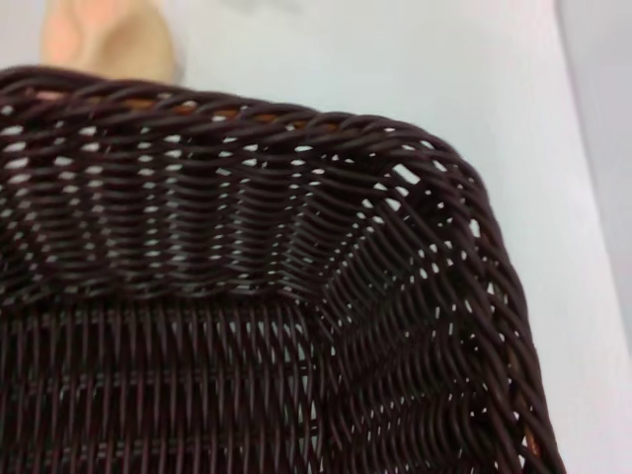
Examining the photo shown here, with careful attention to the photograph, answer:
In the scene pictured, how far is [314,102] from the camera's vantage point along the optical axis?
0.38 meters

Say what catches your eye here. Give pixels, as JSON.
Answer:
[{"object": "basket", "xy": [248, 297]}]
